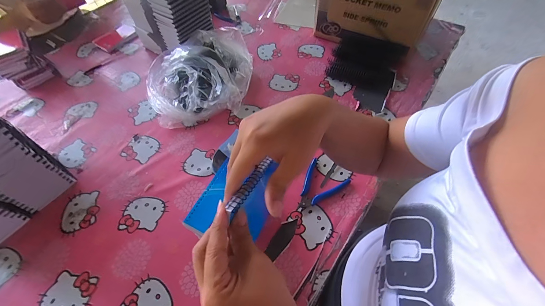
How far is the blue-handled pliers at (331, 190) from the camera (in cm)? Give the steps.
Edges: (299, 208), (351, 178)
True span across the line of sight ≈ 12.0 cm
Span in the image = √((351 - 299)² + (208 - 178)²) = 60 px
Focal length ≈ 240 px
Distance from the camera = focal length × true span / span in the image = 240 × 12.0 / 60 = 48.0 cm
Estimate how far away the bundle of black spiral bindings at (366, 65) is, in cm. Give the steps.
Edges: (332, 50), (393, 71)
True span across the line of sight ≈ 17.8 cm
Span in the image = √((393 - 332)² + (71 - 50)²) = 65 px
Distance from the camera = focal length × true span / span in the image = 240 × 17.8 / 65 = 65.7 cm
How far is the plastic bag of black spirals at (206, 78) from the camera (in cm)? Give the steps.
Edges: (147, 77), (251, 76)
True span across the line of sight ≈ 26.7 cm
Span in the image = √((251 - 147)² + (77 - 76)²) = 104 px
Distance from the camera = focal length × true span / span in the image = 240 × 26.7 / 104 = 61.6 cm
